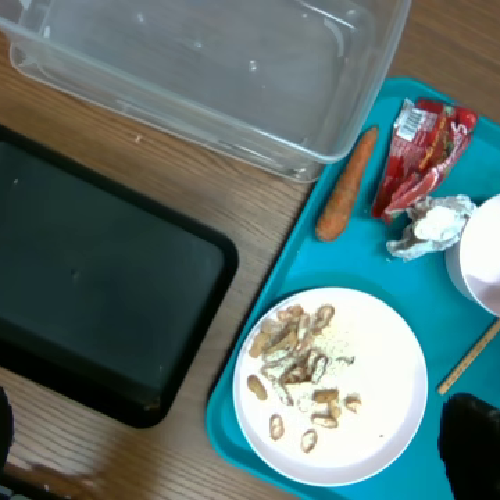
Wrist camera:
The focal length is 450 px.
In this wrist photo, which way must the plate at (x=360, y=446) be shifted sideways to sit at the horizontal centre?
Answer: Left.
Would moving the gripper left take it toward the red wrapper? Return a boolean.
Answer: False
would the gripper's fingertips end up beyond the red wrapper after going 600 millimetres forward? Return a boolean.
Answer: True
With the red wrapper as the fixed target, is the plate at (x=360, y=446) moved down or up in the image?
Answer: Up.
